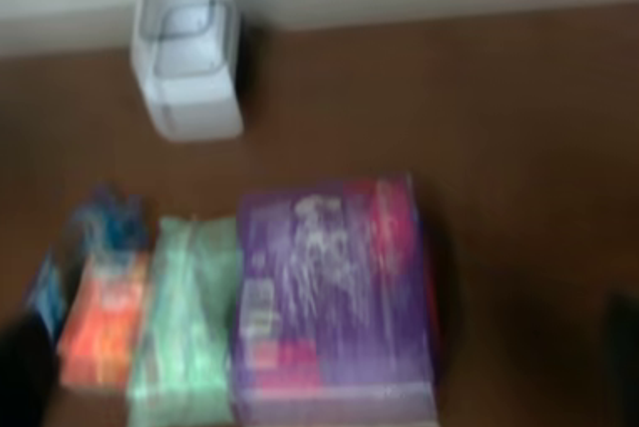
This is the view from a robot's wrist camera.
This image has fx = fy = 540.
Q: How far away from the fingertips is the purple box at (x=333, y=347)?
A) 0.120 metres
B) 0.208 metres
A: B)
